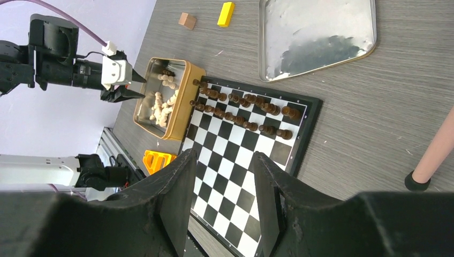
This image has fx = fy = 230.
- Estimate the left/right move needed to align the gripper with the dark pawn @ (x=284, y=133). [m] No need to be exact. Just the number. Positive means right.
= 0.08
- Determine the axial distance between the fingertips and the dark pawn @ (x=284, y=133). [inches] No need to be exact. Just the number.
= 5
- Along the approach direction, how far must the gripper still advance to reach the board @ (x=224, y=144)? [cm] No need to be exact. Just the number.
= 18
